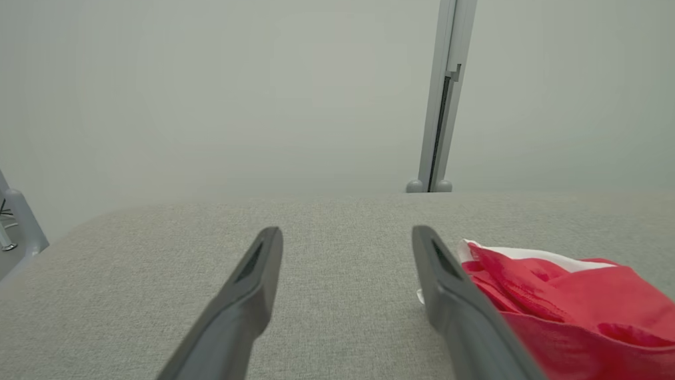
Q1. Can you tell how far the point at <410, 196> is from the camera? Roughly is fine.
A1. The range from the camera to the point at <410, 196> is 462 mm.

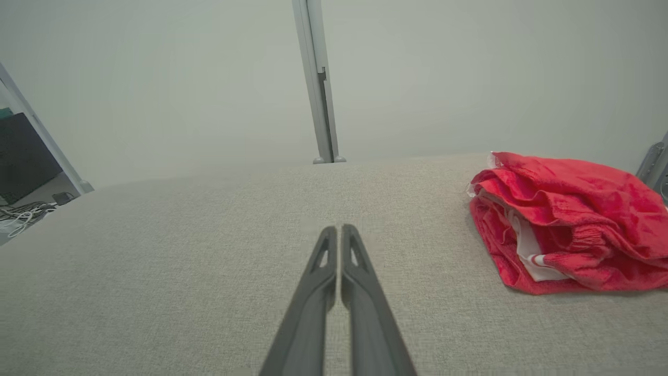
Q2. Can you tell how far the bench near <156, 271> is from the camera? Roughly is fine.
A2. The range from the camera to the bench near <156, 271> is 309 mm.

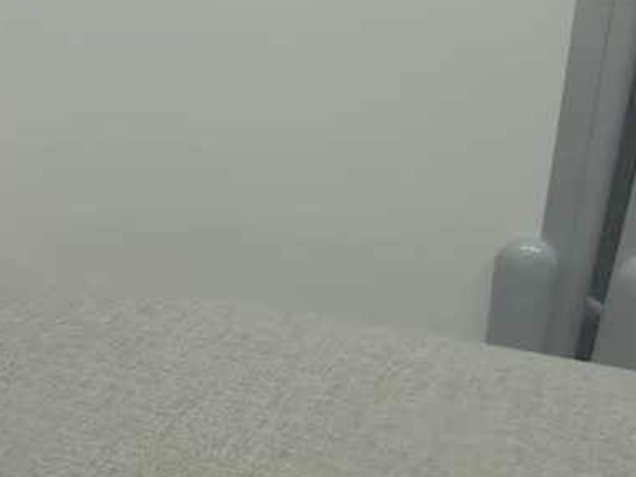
Q3. Can you tell how far the point at <452, 317> is from the camera? Roughly is fine.
A3. The range from the camera to the point at <452, 317> is 642 mm.

